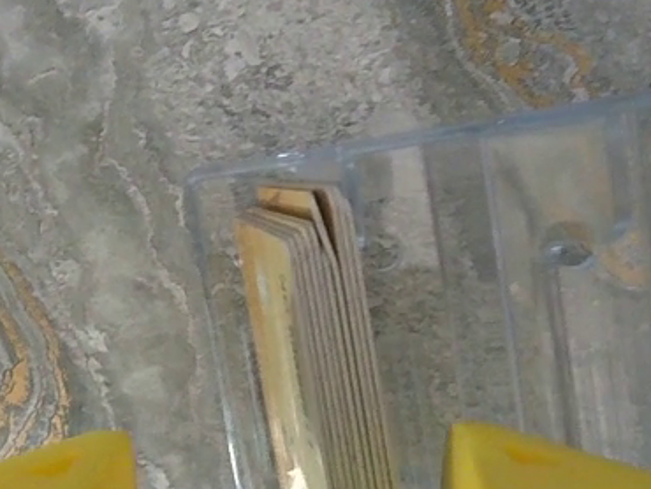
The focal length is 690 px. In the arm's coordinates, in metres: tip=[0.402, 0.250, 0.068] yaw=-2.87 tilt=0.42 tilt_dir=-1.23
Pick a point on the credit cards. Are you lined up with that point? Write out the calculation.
Credit cards: at (324, 375)
Where the gripper would land: (289, 459)
Error right in the image ~ 0.004 m
Error up in the image ~ 0.012 m
Image right, in the arm's axes = (cos(yaw), sin(yaw)) = (cos(-2.87), sin(-2.87)) = (-0.963, -0.268)
Image up, in the arm's axes = (-sin(yaw), cos(yaw)) = (0.268, -0.963)
Move = error right * image right + error up * image up = 0.004 * (-0.963, -0.268) + 0.012 * (0.268, -0.963) = (-0.001, -0.013) m
New position = tip + move = (0.402, 0.250) + (-0.001, -0.013) = (0.401, 0.237) m
Distance to move = sqrt((-0.001)**2 + (-0.013)**2) = 0.013 m
Lined up (within 0.02 m)? 0.013 < 0.02, so yes
